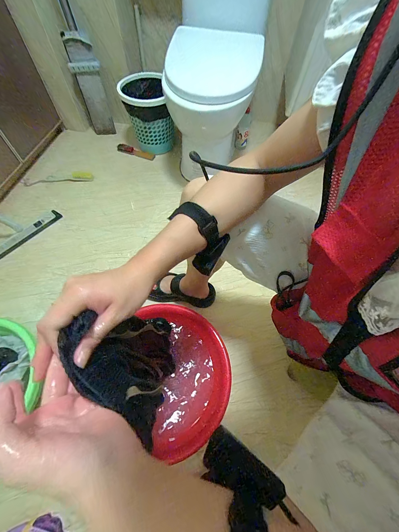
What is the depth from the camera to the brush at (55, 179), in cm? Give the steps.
Edges: (22, 181), (93, 176)
Actual size across the line of sight: about 33.8 cm
Size in pixels = sqrt((93 - 22)^2 + (181 - 176)^2) = 71 px
Focal length: about 220 px
Distance from the camera = focal length * actual size / size in pixels = 220 * 33.8 / 71 = 104.7 cm
